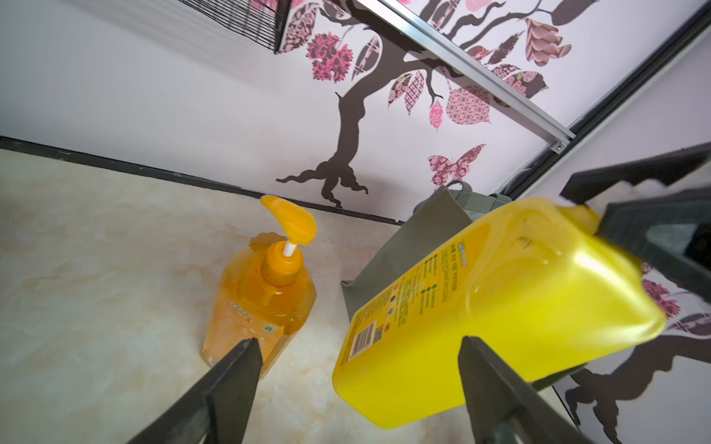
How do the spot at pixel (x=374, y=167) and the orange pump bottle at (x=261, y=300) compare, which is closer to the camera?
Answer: orange pump bottle at (x=261, y=300)
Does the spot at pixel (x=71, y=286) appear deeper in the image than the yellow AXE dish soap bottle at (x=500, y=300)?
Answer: Yes.
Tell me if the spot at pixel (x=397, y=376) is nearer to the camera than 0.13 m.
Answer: No.
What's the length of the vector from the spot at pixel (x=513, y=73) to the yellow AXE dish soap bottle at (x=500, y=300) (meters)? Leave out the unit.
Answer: 0.623
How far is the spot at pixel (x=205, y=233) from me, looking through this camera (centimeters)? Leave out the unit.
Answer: 44.6
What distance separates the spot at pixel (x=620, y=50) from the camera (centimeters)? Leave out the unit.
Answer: 56.5
